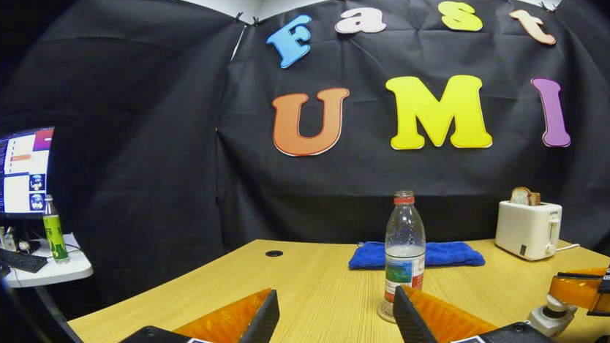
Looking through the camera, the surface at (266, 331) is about 3.8 inches away.
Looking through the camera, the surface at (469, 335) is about 2.2 inches away.
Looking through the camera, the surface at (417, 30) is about 28.1 inches away.
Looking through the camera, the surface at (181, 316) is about 10.7 inches away.
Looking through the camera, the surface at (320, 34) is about 35.6 inches away.
